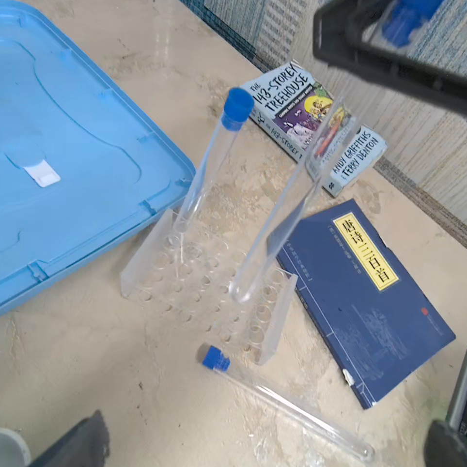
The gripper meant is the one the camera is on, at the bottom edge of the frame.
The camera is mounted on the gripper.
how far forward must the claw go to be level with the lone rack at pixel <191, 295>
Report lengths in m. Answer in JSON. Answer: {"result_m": 0.187}
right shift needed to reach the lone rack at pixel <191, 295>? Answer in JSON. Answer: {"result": false}
